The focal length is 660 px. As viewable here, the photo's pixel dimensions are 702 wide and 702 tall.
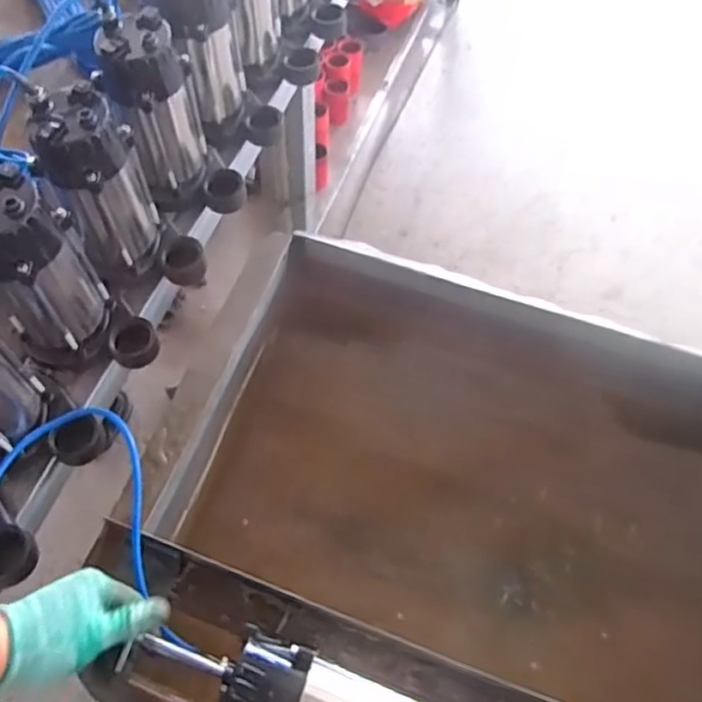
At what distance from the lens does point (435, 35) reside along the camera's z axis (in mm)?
2197

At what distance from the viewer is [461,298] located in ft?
2.836

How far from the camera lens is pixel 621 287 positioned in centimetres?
179.5

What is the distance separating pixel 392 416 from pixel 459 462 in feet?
0.340

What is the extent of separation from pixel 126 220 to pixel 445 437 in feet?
1.586

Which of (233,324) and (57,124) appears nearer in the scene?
(57,124)

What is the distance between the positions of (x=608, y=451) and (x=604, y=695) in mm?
290

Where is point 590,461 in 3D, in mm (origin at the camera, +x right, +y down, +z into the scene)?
(306, 142, 890)

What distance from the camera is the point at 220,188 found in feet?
2.780

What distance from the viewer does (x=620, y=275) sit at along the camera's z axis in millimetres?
1816

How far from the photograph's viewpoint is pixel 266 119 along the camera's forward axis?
2.988 feet

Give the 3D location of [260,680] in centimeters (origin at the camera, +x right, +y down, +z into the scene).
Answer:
(-7.3, 26.3, 53.2)

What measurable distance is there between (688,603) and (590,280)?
3.537 ft

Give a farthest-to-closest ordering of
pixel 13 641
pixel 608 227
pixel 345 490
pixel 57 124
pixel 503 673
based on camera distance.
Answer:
pixel 608 227 > pixel 345 490 > pixel 503 673 > pixel 57 124 > pixel 13 641

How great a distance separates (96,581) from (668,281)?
1.694 m

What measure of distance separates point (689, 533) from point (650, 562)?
6.0cm

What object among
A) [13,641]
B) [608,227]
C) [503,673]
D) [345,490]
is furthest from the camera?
[608,227]

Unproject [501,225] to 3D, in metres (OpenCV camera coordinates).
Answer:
(0.419, -0.355, 1.897)

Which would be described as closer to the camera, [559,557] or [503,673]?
[503,673]

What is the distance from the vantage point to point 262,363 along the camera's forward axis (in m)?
0.892

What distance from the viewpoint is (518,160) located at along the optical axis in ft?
6.824

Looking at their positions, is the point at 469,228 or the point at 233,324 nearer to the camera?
the point at 233,324

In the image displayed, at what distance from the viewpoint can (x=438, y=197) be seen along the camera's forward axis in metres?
1.949
